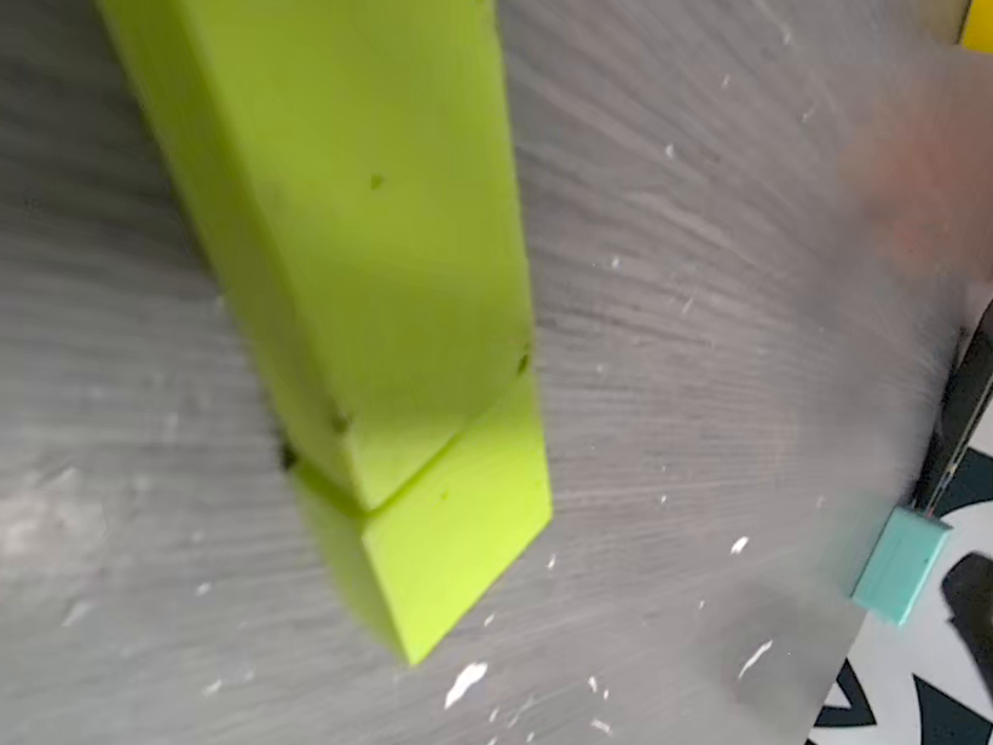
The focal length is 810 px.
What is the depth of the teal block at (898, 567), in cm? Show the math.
True span ≈ 6.5 cm
Edges: (876, 616), (925, 512)
Span in the image = √((925 - 876)² + (616 - 512)²) = 115 px
Distance from the camera = focal length × true span / span in the image = 810 × 6.5 / 115 = 45.8 cm
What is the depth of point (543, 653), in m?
0.176
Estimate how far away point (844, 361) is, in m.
0.269
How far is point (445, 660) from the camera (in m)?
0.145
